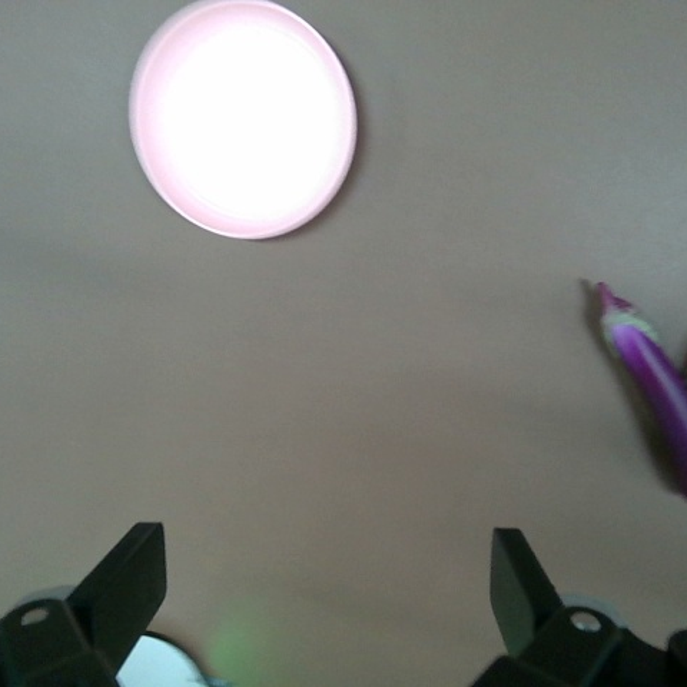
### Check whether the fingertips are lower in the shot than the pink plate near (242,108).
Yes

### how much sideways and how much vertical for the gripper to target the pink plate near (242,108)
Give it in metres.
Left by 0.100 m, up by 0.250 m

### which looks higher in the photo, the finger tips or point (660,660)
The finger tips

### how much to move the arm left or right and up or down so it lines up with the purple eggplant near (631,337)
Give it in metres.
Right by 0.252 m, up by 0.044 m

